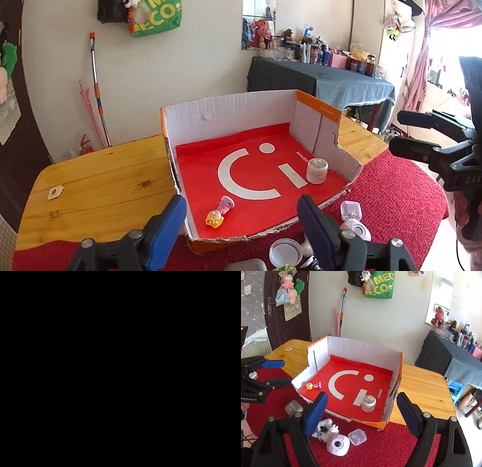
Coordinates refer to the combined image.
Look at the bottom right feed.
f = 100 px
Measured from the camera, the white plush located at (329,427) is 20.3 centimeters away.
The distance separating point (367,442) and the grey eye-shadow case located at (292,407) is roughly 20.8 centimeters.
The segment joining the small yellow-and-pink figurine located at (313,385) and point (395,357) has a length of 27.2 centimeters.
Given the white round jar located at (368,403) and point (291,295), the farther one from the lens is point (291,295).
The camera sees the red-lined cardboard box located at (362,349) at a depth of 35.1 centimeters.
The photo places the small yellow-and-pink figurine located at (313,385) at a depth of 29.0 centimeters.
